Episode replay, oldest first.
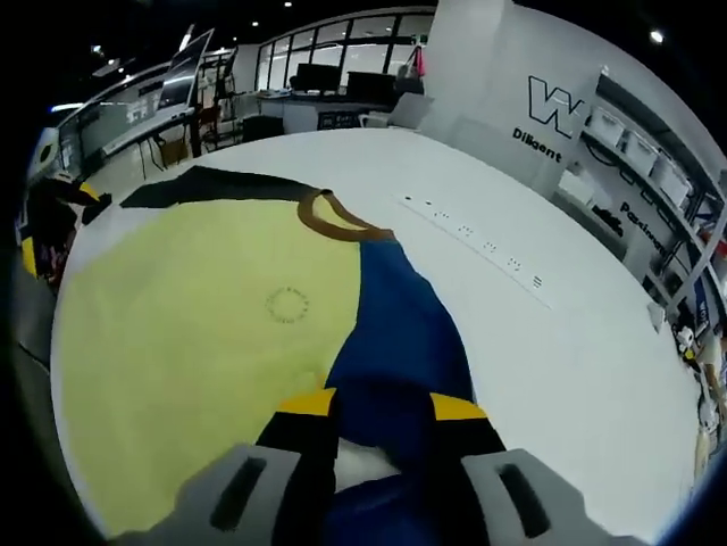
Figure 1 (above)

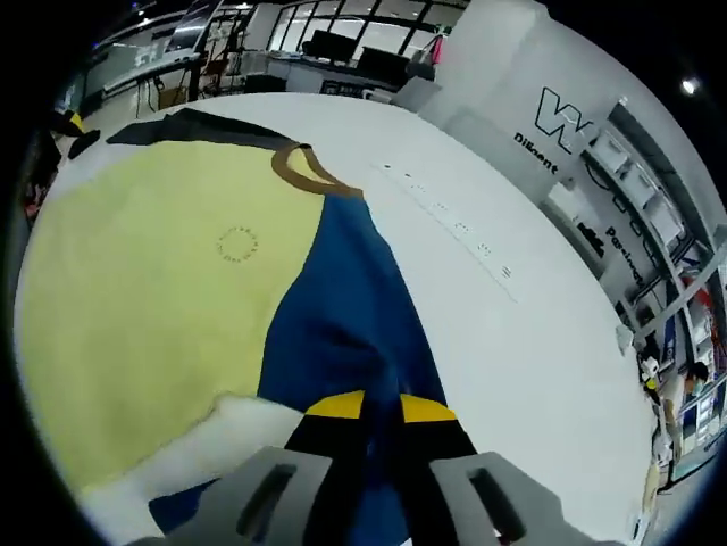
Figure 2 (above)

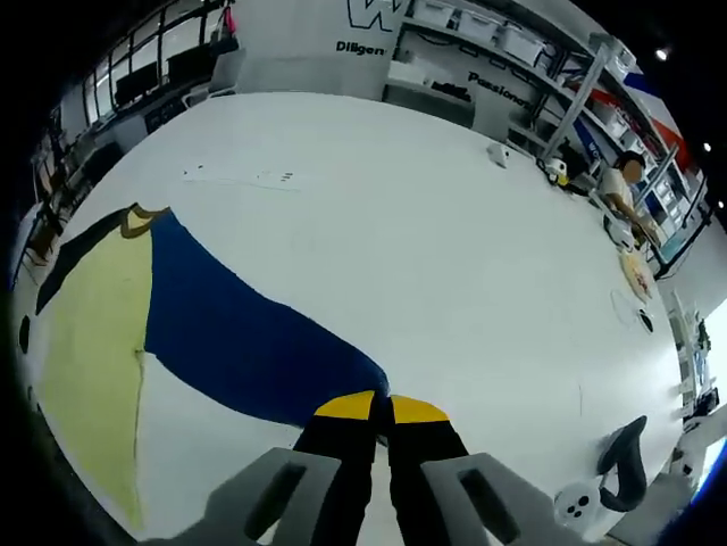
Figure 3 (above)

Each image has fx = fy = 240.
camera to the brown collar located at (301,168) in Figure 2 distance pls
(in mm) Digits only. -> 242
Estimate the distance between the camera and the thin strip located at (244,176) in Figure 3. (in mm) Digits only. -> 321
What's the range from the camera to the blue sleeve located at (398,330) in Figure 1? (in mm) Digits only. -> 175
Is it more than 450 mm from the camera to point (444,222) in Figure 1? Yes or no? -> no
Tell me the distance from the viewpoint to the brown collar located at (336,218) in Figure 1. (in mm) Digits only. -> 273
